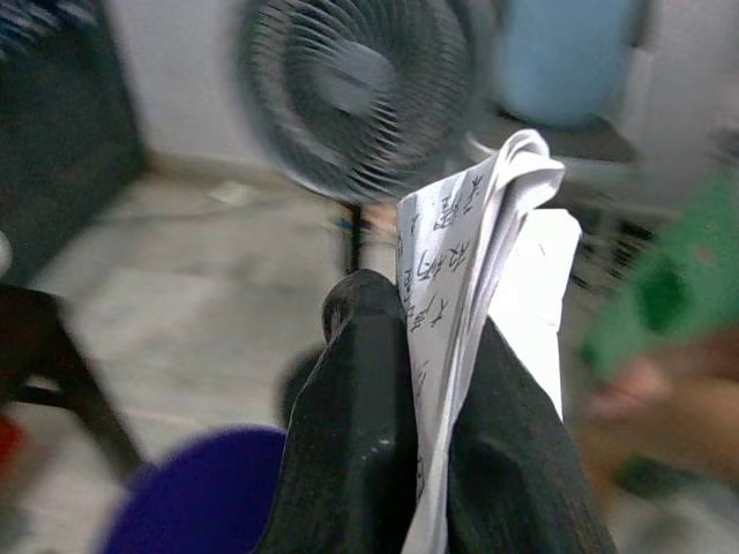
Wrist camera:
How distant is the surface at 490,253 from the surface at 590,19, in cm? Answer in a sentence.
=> In the real scene, the surface at 590,19 and the surface at 490,253 are separated by 118.6 cm, point to point.
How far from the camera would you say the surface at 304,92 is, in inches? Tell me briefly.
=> The depth of the surface at 304,92 is 18.1 in.
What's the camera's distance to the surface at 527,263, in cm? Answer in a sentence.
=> In this image, the depth of the surface at 527,263 is roughly 10.2 cm.
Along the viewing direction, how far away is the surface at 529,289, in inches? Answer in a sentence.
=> Looking through the camera, the surface at 529,289 is about 4.0 in away.
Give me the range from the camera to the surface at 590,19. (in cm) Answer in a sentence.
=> The surface at 590,19 has a depth from the camera of 101.4 cm.
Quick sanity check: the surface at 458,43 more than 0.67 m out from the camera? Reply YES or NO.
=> NO
